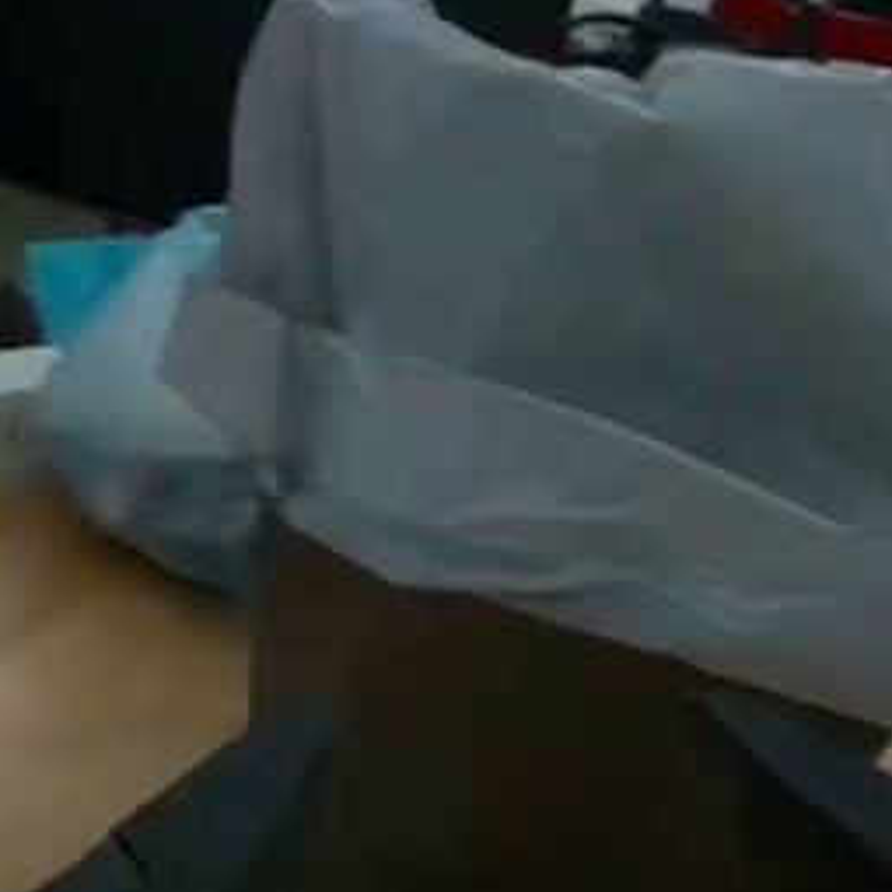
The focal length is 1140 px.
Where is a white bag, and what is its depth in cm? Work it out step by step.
Pixel: (708, 351)
Edge pixels: (623, 641), (793, 64)
Apparent size = sqrt((793 - 623)**2 + (641 - 64)**2) = 602 px
True size ~ 11.1 cm
Distance = focal length * true size / apparent size = 1140 * 11.1 / 602 = 21.0 cm
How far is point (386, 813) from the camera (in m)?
0.277
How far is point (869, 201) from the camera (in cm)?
20.6
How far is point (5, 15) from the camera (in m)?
4.368
